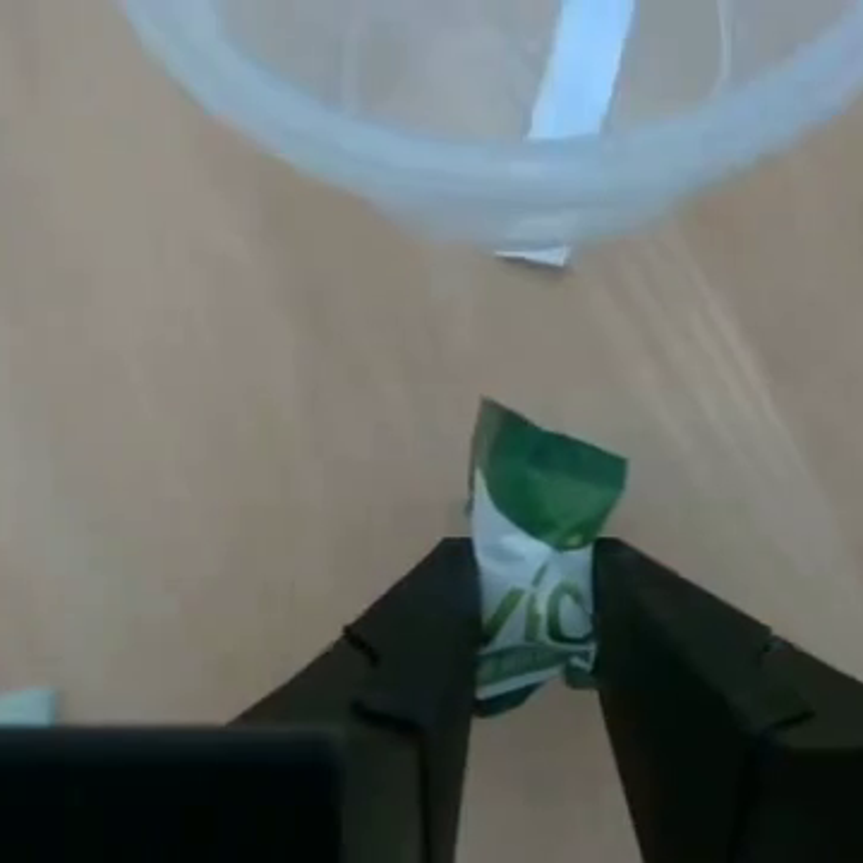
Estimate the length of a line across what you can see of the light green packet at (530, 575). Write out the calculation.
Real size ≈ 3.9 cm
Endpoints: (508, 708), (554, 433)
Size in the image = √((554 − 508)² + (708 − 433)²) = 279 px
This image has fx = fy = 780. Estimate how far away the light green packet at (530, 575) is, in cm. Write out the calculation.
Distance = focal length × real size ÷ size in the image = 780 × 3.9 ÷ 279 = 10.9 cm
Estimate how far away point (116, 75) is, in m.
0.15
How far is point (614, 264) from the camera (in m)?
0.13
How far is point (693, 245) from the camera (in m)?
0.13
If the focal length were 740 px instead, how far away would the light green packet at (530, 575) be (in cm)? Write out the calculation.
Distance = focal length × real size ÷ size in the image = 740 × 3.9 ÷ 279 = 10.3 cm
